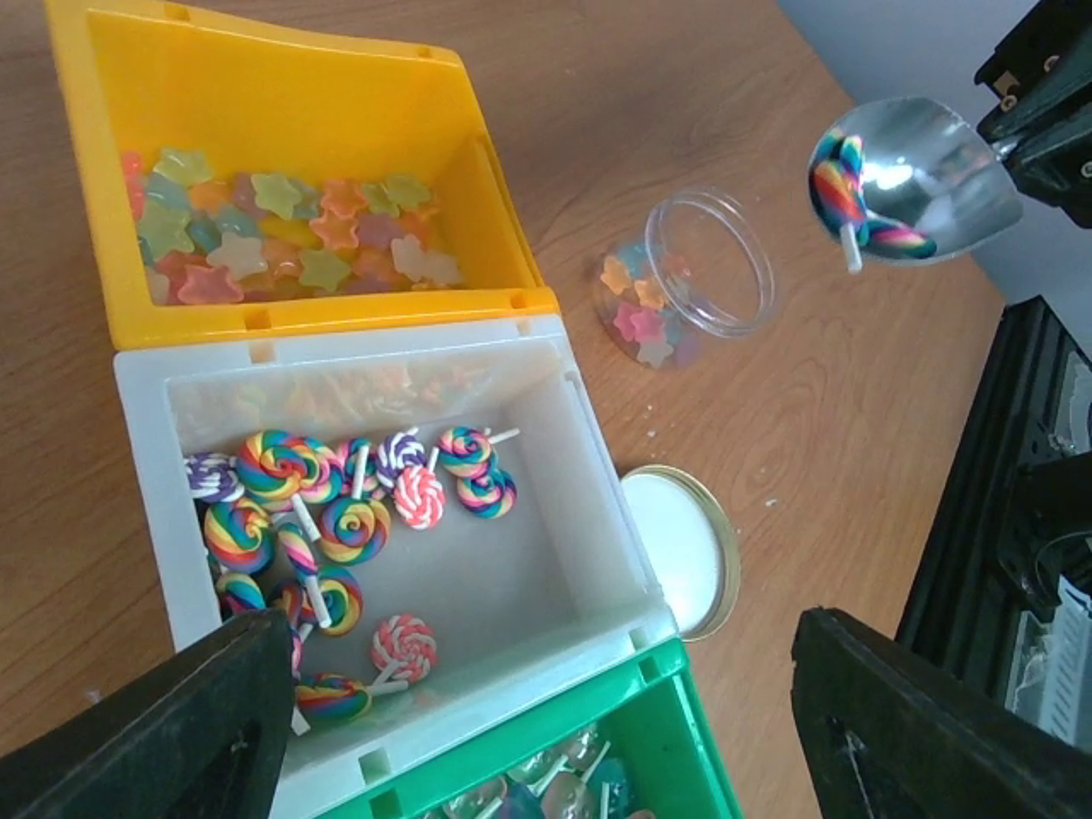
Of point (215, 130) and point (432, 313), point (215, 130) is lower.
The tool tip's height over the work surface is 168 mm.
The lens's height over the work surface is 255 mm.
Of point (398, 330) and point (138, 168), point (138, 168) is lower.
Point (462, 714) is 78 mm above the work surface.
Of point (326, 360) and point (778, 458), point (778, 458) is lower.
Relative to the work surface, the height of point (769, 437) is 0 mm.
